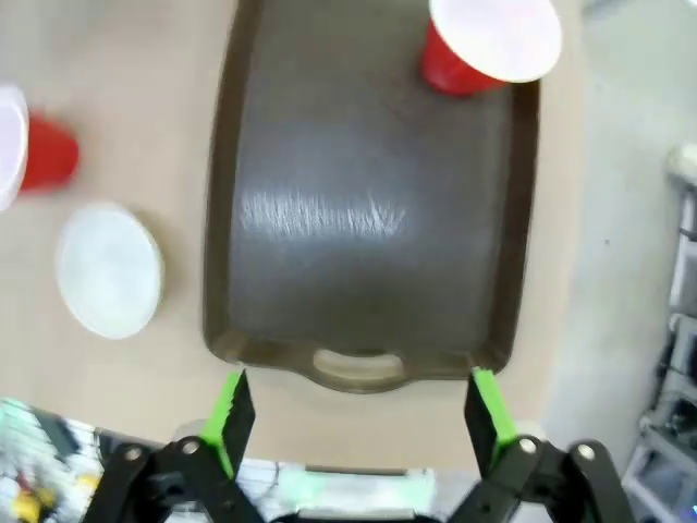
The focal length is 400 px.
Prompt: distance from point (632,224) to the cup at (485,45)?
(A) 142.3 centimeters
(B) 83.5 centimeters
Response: A

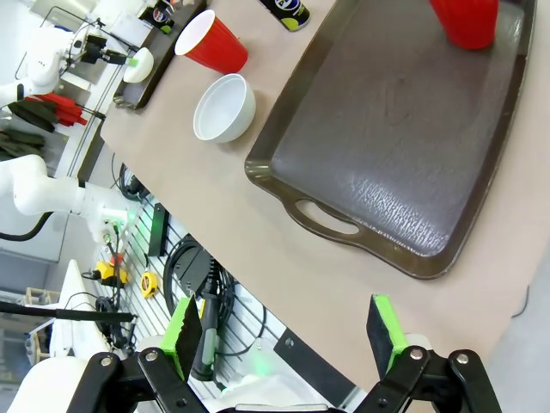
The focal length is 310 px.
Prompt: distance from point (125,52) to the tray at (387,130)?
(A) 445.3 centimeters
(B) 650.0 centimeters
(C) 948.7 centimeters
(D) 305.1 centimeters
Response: A

